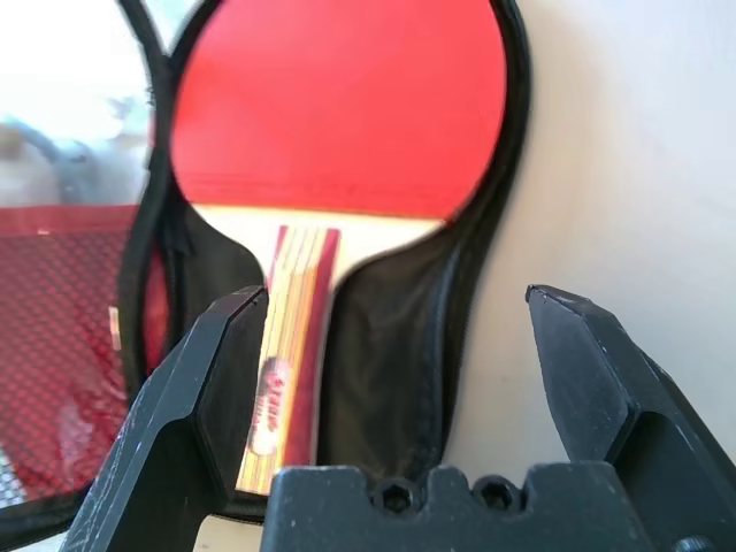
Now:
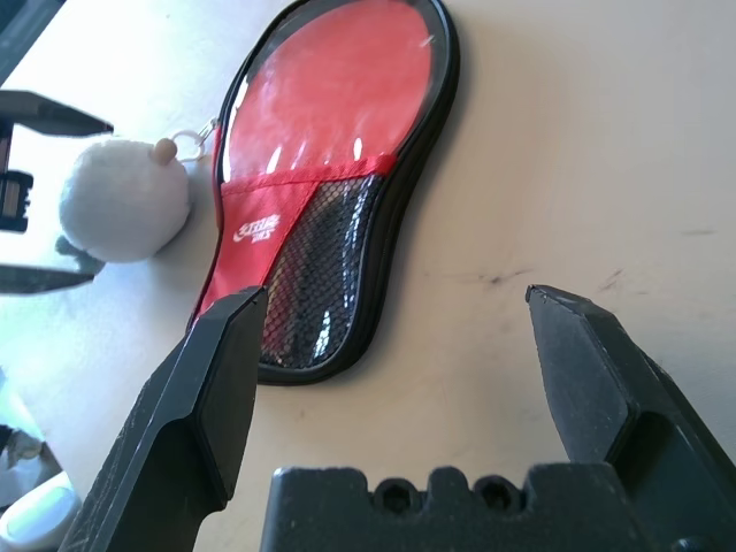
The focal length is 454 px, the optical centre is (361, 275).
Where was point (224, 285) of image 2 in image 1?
hidden
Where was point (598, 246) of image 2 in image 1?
[726, 363]
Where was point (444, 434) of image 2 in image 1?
out of view
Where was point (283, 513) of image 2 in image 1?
on the gripper
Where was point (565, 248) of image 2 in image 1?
[681, 361]
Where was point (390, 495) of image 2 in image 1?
on the gripper
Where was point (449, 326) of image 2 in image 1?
[530, 457]
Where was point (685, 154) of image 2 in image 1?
out of view
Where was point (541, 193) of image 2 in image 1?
[642, 276]
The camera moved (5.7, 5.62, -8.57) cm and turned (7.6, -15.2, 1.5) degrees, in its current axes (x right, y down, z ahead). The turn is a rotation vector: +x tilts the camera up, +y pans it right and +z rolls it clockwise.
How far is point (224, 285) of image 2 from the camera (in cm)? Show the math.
In image 1: hidden, so can't triangulate
Depth ≈ 26.8 cm
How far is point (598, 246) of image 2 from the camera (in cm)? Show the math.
In image 1: (726, 363)
Lens distortion: small
Without the rotation = (726, 363) rotated by (-7.6, 15.2, -1.5) degrees = (1016, 454)
Disparity in x = 1016 − 598 = 418 px
Pixels from centre = 1016 − 361 = 655 px
Depth = (focal length × move right − pixels from centre × move ahead) / disparity = (454 × 5.7 − 655 × (-8.57)) / 418 = (2587.8 − (-5613.35)) / 418 = 8201.15 / 418 = 19.6 cm
